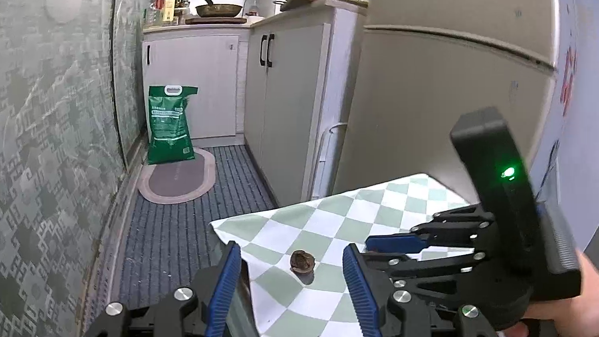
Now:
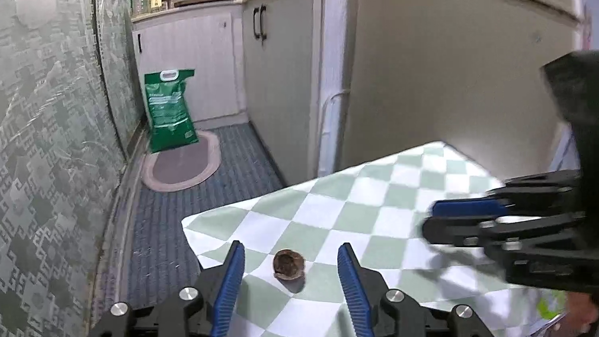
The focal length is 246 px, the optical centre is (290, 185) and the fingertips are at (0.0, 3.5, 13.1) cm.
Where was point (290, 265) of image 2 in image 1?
[303, 262]
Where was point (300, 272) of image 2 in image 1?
[311, 268]
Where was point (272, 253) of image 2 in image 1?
[288, 253]
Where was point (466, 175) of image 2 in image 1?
[446, 202]
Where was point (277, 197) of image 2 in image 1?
[290, 210]
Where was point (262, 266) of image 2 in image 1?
[280, 262]
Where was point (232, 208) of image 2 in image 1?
[254, 216]
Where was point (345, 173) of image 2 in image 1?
[344, 195]
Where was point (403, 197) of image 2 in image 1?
[391, 217]
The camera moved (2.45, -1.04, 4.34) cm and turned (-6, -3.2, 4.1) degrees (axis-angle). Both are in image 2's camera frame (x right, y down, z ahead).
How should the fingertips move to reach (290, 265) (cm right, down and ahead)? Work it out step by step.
In image 1: (303, 262)
Lens distortion: small
Without the rotation = (303, 262) rotated by (6, 3.2, -4.1) degrees = (321, 233)
Shift in y = 233 - 265 = -32 px
Pixels from centre = 233 - 185 = 48 px
Depth = (focal length * move down - pixels from centre * move ahead) / shift = (246 * (-1.04) - 48 * 4.34) / (-32) = (-255.84 - 208.32) / (-32) = -464.16 / (-32) = 14.5 cm
Right of the camera: about 0.0 cm
Down from the camera: about 4.9 cm
Offset = (right, down, depth) - fingertips = (0.0, 4.9, 14.5) - (0.0, 3.5, 13.1) = (0.0, 1.4, 1.4) cm
Between the fingers? maybe
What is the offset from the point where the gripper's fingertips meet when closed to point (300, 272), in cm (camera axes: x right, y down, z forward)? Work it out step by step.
In image 1: (311, 268)
Lens distortion: small
Without the rotation = (311, 268) rotated by (6, 3.2, -4.1) degrees = (329, 239)
Shift in y = 239 - 272 = -33 px
Pixels from centre = 239 - 185 = 54 px
Depth = (focal length * move down - pixels from centre * move ahead) / shift = (246 * (-1.04) - 54 * 4.34) / (-33) = (-255.84 - 234.36) / (-33) = -490.2 / (-33) = 14.9 cm
Right of the camera: about 0.6 cm
Down from the camera: about 5.5 cm
Offset = (right, down, depth) - fingertips = (0.6, 5.5, 14.9) - (0.0, 3.5, 13.1) = (0.6, 2.0, 1.8) cm
Between the fingers? no
